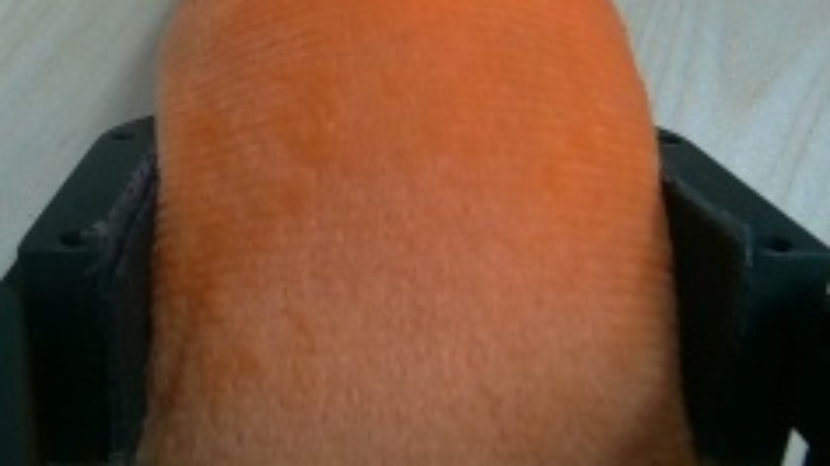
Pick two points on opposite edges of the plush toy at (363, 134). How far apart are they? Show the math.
Real size ≈ 5.2 cm
Endpoints: (159, 134), (653, 134)
Size in the image = 653 - 159 = 494 px
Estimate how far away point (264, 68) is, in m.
0.07
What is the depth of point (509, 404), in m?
0.06
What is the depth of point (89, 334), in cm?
6.8
